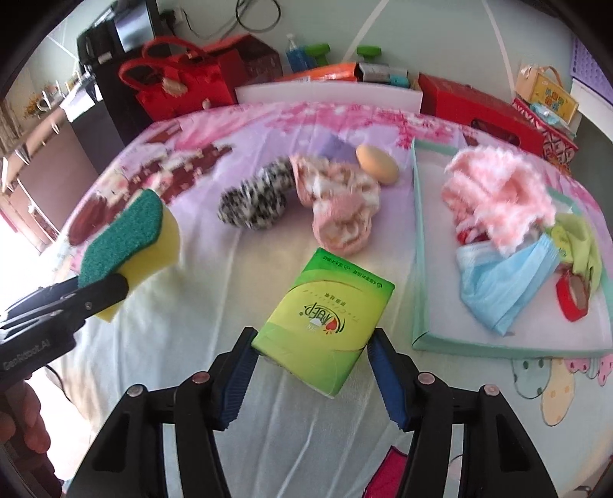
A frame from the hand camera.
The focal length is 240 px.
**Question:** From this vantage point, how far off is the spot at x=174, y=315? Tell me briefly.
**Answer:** From the viewpoint of this photo, the spot at x=174, y=315 is 16.2 cm away.

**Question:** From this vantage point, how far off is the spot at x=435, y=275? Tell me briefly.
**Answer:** From the viewpoint of this photo, the spot at x=435, y=275 is 16.2 cm away.

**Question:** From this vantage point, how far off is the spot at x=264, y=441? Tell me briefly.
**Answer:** From the viewpoint of this photo, the spot at x=264, y=441 is 11.4 cm away.

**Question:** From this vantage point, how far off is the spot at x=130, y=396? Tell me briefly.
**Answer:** From the viewpoint of this photo, the spot at x=130, y=396 is 5.6 cm away.

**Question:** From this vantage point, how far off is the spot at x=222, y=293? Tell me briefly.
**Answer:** From the viewpoint of this photo, the spot at x=222, y=293 is 16.9 cm away.

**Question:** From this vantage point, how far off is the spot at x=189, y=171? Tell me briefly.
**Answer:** From the viewpoint of this photo, the spot at x=189, y=171 is 26.8 cm away.

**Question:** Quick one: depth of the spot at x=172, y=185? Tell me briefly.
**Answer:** The z-distance from the camera to the spot at x=172, y=185 is 25.5 cm.

